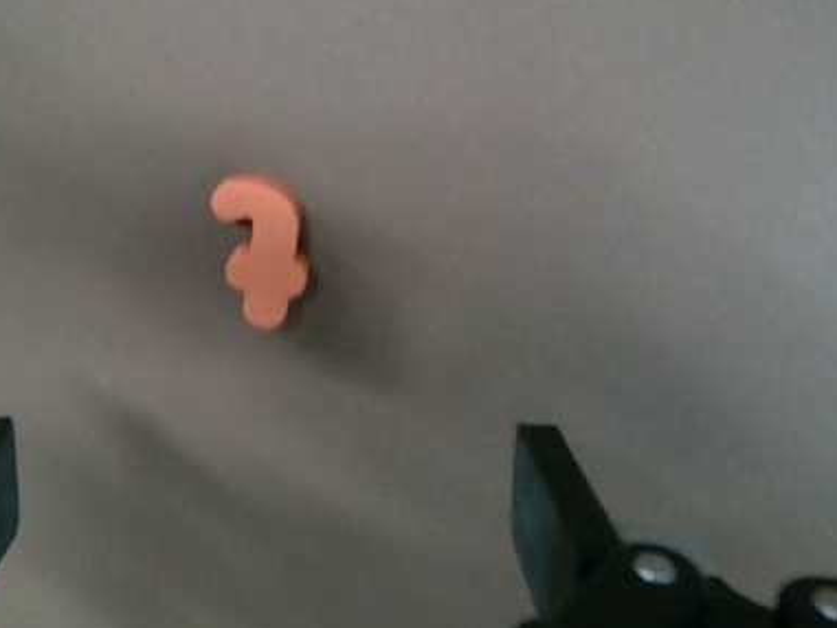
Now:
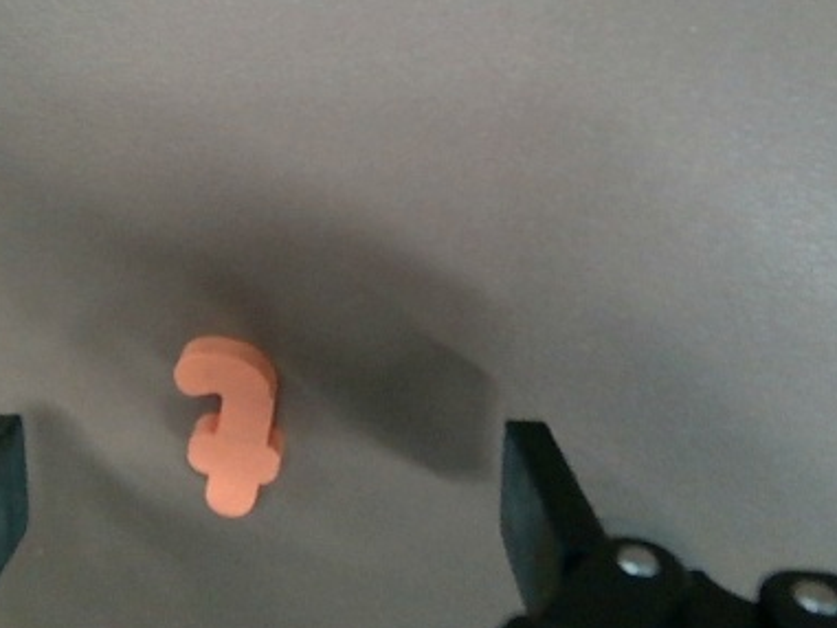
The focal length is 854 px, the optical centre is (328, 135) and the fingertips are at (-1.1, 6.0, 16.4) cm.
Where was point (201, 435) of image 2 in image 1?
[236, 257]
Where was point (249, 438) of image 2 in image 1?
[278, 255]
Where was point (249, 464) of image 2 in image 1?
[279, 279]
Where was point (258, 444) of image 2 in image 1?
[286, 261]
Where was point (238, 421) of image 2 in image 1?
[268, 241]
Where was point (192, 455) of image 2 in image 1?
[229, 276]
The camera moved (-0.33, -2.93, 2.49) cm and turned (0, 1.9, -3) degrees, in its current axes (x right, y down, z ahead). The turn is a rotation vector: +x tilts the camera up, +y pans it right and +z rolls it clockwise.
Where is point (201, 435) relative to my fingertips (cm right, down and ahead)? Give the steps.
In image 1: (236, 257)
Lens distortion: small
With the camera's turn undone = (236, 257) rotated by (0, -1.9, 3) degrees = (201, 252)
Parallax in y = 252 - 435 = -183 px
Pixels from centre = 252 - 135 = 117 px
Depth = (focal length · move down - pixels from centre · move ahead) / parallax = (854 · (-2.93) - 117 · 2.49) / (-183) = (-2502.22 - 291.33) / (-183) = -2793.55 / (-183) = 15.3 cm
Right of the camera = (x - centre x) · depth / focal length = (201 - 328) · 15.3 / 854 = -2.3 cm
Down from the camera = (y - centre y) · depth / focal length = (435 - 135) · 15.3 / 854 = 5.4 cm
From the fingertips = (right, down, depth) - fingertips = (-2.3, 5.4, 15.3) - (-1.1, 6.0, 16.4) = (-1.2, -0.6, -1.1) cm
Between the fingers? yes
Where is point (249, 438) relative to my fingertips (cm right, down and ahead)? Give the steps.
In image 1: (278, 255)
Lens distortion: small
With the camera's turn undone = (278, 255) rotated by (0, -1.9, 3) degrees = (243, 252)
Parallax in y = 252 - 438 = -186 px
Pixels from centre = 252 - 135 = 117 px
Depth = (focal length · move down - pixels from centre · move ahead) / parallax = (854 · (-2.93) - 117 · 2.49) / (-186) = (-2502.22 - 291.33) / (-186) = -2793.55 / (-186) = 15.0 cm
Right of the camera = (x - centre x) · depth / focal length = (249 - 328) · 15.0 / 854 = -1.4 cm
Down from the camera = (y - centre y) · depth / focal length = (438 - 135) · 15.0 / 854 = 5.3 cm
From the fingertips = (right, down, depth) - fingertips = (-1.4, 5.3, 15.0) - (-1.1, 6.0, 16.4) = (-0.3, -0.7, -1.4) cm
Between the fingers? yes
